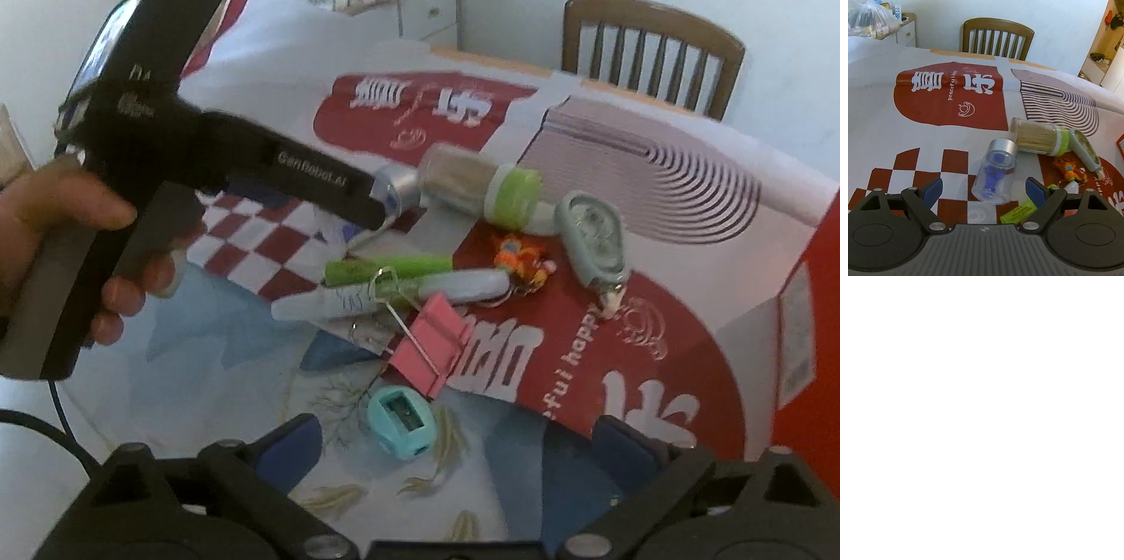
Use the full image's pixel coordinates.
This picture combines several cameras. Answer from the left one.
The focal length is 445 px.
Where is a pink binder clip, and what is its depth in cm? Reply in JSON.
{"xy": [432, 340], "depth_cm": 23.4}
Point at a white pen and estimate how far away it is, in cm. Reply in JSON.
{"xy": [396, 293], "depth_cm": 25.2}
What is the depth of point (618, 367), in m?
0.235
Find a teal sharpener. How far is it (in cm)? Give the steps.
Pixel: (403, 424)
Edge pixels: (376, 387), (425, 452)
Span in pixels = √((425 − 376)² + (452 − 387)²) = 81 px
True span ≈ 4.0 cm
Distance = focal length × true span / span in pixels = 445 × 4.0 / 81 = 22.0 cm
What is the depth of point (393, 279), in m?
0.262
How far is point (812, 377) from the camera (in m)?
0.180
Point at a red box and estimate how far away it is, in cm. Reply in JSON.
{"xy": [826, 338], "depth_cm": 17.7}
